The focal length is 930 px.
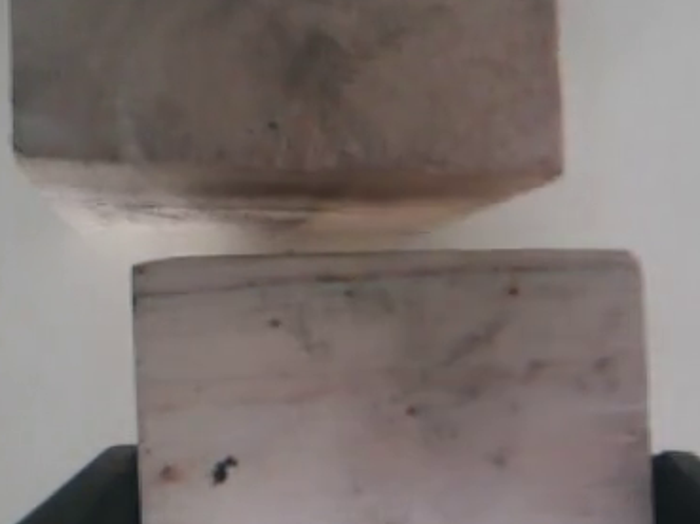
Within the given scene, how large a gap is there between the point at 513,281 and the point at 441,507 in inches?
1.00

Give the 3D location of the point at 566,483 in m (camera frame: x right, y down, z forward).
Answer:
(0.023, 0.024, 0.101)

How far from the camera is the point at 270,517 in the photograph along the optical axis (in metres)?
0.099

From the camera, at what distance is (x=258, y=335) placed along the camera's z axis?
0.098 metres

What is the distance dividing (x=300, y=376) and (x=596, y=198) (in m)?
0.146

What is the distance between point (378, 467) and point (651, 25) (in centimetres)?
17.2

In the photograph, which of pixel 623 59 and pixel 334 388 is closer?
pixel 334 388

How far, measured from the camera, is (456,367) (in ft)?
0.326

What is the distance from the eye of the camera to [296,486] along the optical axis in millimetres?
99

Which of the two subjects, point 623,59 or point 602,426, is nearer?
point 602,426

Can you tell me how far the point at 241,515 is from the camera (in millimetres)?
99

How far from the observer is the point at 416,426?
0.099 meters

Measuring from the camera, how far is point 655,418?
0.224 m

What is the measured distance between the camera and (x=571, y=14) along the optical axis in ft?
0.749

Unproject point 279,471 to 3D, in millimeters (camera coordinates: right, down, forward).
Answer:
(-7, 22, 99)

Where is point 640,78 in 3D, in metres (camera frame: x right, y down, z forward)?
(0.073, -0.046, 0.231)

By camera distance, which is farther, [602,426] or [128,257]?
[128,257]

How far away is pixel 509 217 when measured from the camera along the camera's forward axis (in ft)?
0.727

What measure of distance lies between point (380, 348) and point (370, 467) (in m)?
0.013

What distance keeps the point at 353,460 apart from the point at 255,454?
0.010m

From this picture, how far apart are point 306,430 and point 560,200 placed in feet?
0.464
